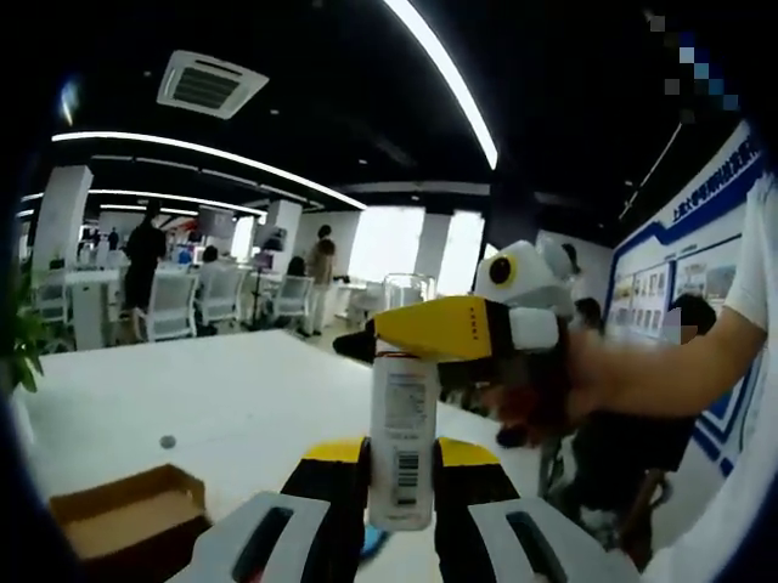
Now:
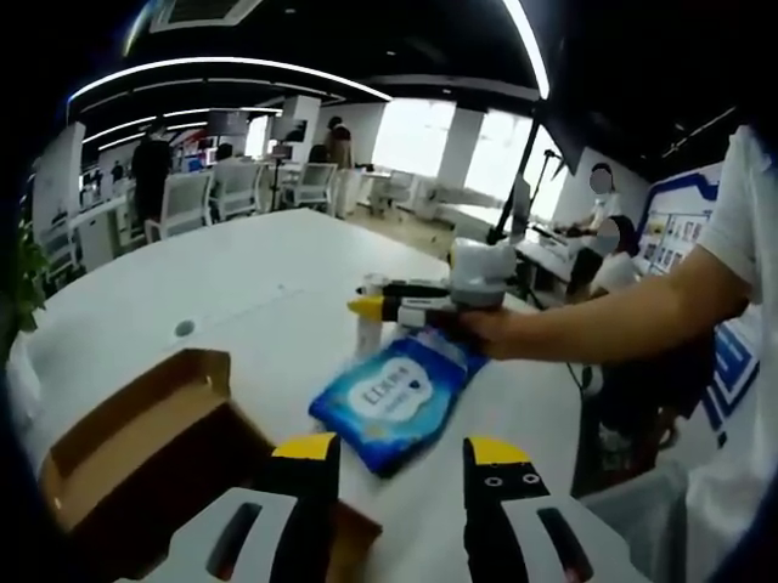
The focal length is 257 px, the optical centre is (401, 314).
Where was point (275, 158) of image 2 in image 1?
[257, 266]
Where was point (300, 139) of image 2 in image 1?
[281, 248]
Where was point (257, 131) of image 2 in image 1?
[243, 231]
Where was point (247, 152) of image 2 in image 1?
[233, 252]
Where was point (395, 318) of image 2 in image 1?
hidden
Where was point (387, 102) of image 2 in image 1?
[361, 211]
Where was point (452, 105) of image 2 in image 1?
[421, 211]
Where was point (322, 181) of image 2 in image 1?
[300, 294]
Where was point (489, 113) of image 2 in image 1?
[455, 215]
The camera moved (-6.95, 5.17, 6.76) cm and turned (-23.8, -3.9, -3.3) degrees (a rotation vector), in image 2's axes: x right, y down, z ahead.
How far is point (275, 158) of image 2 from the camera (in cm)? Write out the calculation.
In image 1: (257, 266)
Lens distortion: too large to triangulate
Depth by eye ≈ 264.6 cm
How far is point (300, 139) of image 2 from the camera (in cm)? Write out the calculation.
In image 1: (281, 248)
Lens distortion: too large to triangulate
Depth by eye ≈ 279.5 cm
